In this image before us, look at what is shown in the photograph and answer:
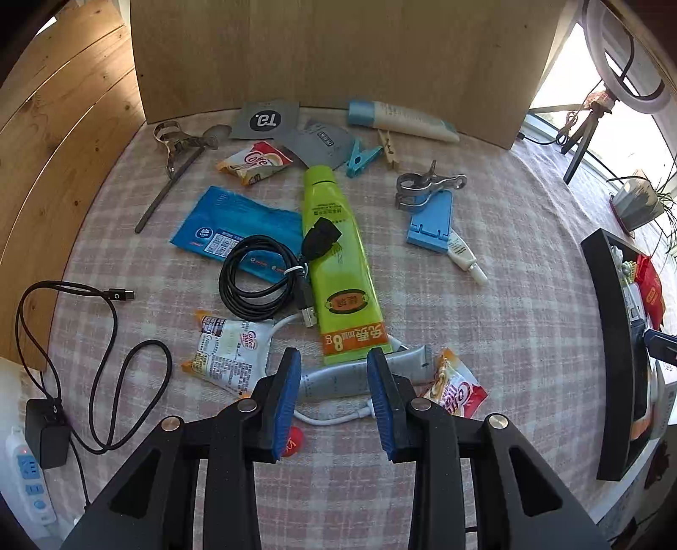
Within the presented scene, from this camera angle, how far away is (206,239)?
0.180m

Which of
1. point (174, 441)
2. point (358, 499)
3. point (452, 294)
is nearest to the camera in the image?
point (174, 441)

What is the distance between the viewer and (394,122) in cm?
23.4

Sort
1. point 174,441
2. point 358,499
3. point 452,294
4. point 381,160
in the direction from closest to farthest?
point 174,441
point 358,499
point 452,294
point 381,160

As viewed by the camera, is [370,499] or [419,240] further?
[419,240]

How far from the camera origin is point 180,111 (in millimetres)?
235

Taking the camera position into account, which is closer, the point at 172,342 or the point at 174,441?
the point at 174,441

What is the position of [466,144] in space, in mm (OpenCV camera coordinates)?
(168, -181, 264)

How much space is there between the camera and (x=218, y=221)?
7.30 inches

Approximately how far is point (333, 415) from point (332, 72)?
0.325 metres

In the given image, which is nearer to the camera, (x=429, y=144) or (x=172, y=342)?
(x=172, y=342)

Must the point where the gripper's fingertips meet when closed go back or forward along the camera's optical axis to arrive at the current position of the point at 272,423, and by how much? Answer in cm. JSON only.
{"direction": "back", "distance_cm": 6.1}

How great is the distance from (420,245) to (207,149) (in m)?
0.227

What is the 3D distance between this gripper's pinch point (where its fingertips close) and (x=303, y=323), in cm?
4.6

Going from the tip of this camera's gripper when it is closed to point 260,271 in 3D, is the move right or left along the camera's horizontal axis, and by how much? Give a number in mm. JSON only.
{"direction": "left", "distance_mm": 51}

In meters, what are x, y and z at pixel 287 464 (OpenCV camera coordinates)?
(-0.030, 0.112, 0.135)

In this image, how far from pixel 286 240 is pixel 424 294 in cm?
10.8

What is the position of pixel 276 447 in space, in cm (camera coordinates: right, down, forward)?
(-1.7, 4.7, 6.4)

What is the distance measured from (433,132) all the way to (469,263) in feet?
0.537

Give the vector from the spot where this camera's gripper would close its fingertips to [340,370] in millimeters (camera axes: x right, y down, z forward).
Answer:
(4, 14, 17)

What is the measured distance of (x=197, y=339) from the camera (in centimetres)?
15.8

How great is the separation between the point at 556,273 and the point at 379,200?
213mm

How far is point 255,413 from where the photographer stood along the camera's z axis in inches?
2.83

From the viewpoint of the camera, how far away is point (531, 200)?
9.61 inches

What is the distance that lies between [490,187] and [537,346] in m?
0.177

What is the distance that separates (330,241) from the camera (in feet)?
0.543

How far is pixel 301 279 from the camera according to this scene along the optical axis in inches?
6.31
